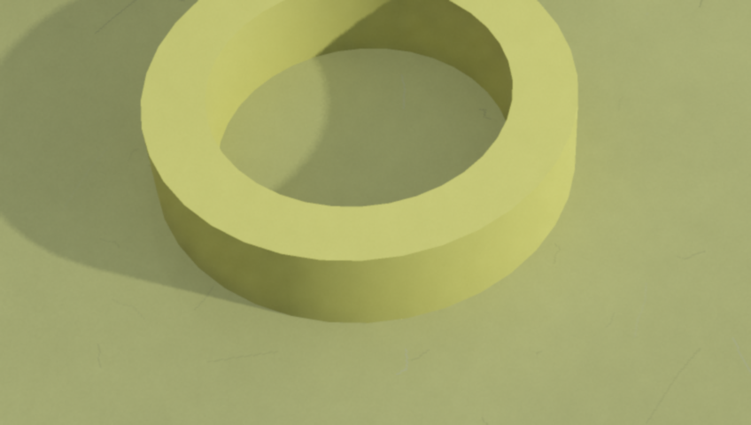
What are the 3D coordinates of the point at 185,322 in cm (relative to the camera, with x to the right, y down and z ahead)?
(-4.5, 2.6, 40.9)

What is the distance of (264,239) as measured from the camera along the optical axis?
393 millimetres

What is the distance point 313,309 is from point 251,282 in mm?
16

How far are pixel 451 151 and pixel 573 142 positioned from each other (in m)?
0.036

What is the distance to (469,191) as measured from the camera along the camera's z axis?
1.307ft

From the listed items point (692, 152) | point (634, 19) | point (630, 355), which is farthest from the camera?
point (634, 19)

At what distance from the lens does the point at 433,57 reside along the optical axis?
1.509 feet

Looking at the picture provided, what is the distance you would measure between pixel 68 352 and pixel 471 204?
10.2 cm

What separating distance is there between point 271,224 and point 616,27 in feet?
0.408

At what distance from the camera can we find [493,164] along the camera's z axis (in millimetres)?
403

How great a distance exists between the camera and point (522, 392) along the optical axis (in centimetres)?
39.1

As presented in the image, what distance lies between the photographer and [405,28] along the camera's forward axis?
1.496ft

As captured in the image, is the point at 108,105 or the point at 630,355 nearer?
the point at 630,355

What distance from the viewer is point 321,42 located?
46.0 cm

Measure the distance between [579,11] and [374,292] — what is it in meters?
0.117

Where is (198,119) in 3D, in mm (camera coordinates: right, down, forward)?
(-43, -23, 418)

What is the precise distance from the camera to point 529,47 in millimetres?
427

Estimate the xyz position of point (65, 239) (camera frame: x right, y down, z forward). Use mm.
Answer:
(-78, 7, 427)

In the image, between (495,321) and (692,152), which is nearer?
(495,321)

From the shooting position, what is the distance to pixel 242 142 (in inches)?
17.51

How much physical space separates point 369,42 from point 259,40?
0.108ft

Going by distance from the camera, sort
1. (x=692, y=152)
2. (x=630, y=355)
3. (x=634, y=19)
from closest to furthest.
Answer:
(x=630, y=355) < (x=692, y=152) < (x=634, y=19)
